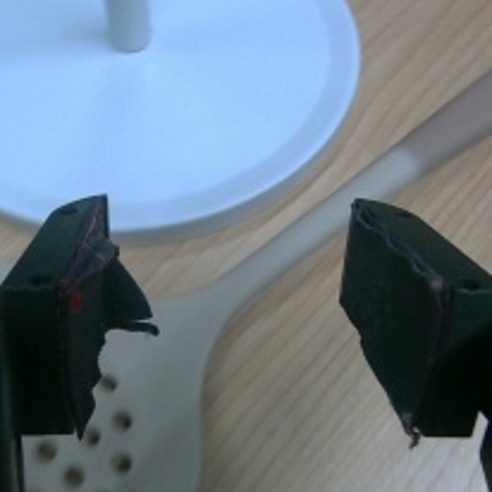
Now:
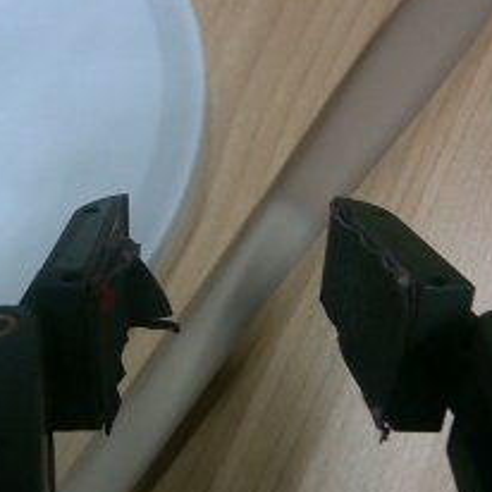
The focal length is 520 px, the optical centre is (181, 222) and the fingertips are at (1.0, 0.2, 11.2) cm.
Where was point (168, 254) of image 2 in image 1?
[306, 177]
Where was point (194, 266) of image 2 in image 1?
[326, 185]
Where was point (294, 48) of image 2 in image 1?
[420, 76]
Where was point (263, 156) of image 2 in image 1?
[386, 132]
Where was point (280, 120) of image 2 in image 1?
[402, 115]
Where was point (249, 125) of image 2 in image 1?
[379, 113]
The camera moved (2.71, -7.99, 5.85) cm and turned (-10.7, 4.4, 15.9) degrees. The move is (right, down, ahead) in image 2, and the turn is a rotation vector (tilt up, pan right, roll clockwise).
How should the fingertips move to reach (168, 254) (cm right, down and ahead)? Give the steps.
In image 1: (306, 177)
Lens distortion: small
With the camera's turn undone = (306, 177) rotated by (10.7, -4.4, -15.9) degrees = (238, 51)
Shift in y = 51 − 254 = -203 px
Pixels from centre = 51 − 222 = -171 px
Depth = (focal length × move down − pixels from centre × move ahead) / shift = (520 × (-7.99) − (-171) × 5.85) / (-203) = (-4154.8 − (-1000.35)) / (-203) = -3154.45 / (-203) = 15.5 cm
Right of the camera = (x − centre x) × depth / focal length = (168 − 181) × 15.5 / 520 = -0.4 cm
Down from the camera = (y − centre y) × depth / focal length = (254 − 222) × 15.5 / 520 = 1.0 cm
Offset = (right, down, depth) − fingertips = (-0.4, 1.0, 15.5) − (1.0, 0.2, 11.2) = (-1.4, 0.8, 4.3) cm
If I closed now, would that point be between the fingertips? no
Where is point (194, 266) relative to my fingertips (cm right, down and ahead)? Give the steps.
In image 1: (326, 185)
Lens distortion: small
With the camera's turn undone = (326, 185) rotated by (10.7, -4.4, -15.9) degrees = (259, 53)
Shift in y = 53 − 266 = -213 px
Pixels from centre = 53 − 222 = -169 px
Depth = (focal length × move down − pixels from centre × move ahead) / shift = (520 × (-7.99) − (-169) × 5.85) / (-213) = (-4154.8 − (-988.65)) / (-213) = -3166.15 / (-213) = 14.9 cm
Right of the camera = (x − centre x) × depth / focal length = (194 − 181) × 14.9 / 520 = 0.4 cm
Down from the camera = (y − centre y) × depth / focal length = (266 − 222) × 14.9 / 520 = 1.3 cm
Offset = (right, down, depth) − fingertips = (0.4, 1.3, 14.9) − (1.0, 0.2, 11.2) = (-0.6, 1.1, 3.7) cm
If I closed now, would that point be between the fingertips? no
